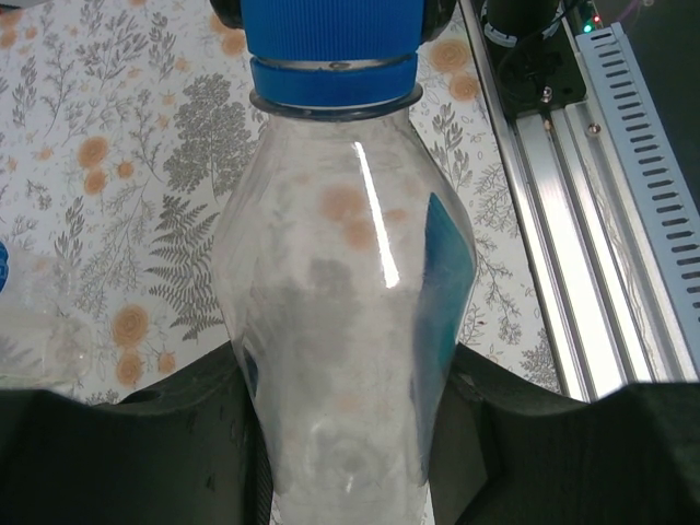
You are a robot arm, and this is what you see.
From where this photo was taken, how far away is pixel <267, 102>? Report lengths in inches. approximately 2.9 in
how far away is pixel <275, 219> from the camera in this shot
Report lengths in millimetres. approximately 77 mm
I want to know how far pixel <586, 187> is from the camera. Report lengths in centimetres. approximately 35.7 cm
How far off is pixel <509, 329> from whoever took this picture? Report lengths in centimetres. approximately 34.0 cm
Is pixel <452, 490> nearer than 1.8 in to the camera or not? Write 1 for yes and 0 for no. 0
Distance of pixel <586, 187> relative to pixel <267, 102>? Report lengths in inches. approximately 14.1 in
